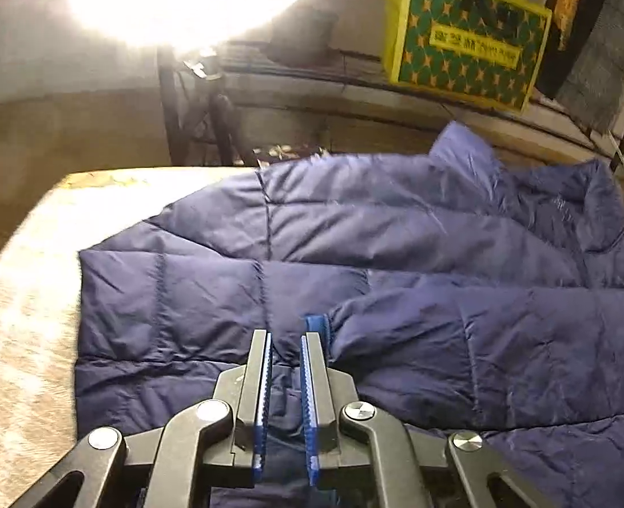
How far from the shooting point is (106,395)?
12.7 centimetres

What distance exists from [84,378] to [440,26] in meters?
0.750

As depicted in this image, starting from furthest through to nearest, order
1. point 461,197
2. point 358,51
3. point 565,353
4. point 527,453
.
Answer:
point 358,51
point 461,197
point 565,353
point 527,453

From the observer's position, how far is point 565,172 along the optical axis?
285mm

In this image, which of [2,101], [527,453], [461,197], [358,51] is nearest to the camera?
[527,453]

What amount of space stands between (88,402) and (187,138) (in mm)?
792

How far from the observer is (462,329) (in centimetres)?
16.2

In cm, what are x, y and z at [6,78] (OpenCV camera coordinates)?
(-146.4, -86.9, 106.1)

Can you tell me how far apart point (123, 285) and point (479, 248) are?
215mm

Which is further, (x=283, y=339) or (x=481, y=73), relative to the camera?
(x=481, y=73)

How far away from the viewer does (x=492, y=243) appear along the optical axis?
213 mm

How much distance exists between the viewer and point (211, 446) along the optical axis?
70 mm

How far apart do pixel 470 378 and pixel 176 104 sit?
2.524 ft

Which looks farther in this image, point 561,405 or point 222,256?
point 222,256

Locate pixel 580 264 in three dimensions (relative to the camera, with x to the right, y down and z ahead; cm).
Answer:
(20.3, 0.7, 20.9)

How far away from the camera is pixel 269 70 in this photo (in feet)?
2.376

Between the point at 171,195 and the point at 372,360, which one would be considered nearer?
the point at 372,360

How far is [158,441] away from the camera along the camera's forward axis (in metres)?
0.068

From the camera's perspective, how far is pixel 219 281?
183 millimetres

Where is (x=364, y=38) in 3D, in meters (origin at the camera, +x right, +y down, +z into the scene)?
(0.132, -0.505, 0.716)

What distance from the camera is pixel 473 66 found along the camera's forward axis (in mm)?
602

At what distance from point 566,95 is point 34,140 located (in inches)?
60.65

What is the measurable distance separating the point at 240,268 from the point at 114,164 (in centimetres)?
82.2
